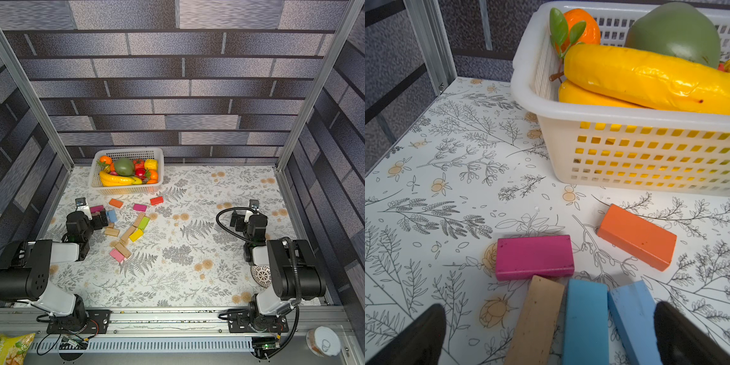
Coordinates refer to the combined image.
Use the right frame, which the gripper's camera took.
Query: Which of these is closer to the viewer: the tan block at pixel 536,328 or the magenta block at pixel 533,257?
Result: tan block
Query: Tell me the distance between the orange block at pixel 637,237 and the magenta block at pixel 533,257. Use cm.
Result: 8.8
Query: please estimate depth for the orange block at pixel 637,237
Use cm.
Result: 17.9
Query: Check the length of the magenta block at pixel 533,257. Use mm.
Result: 60
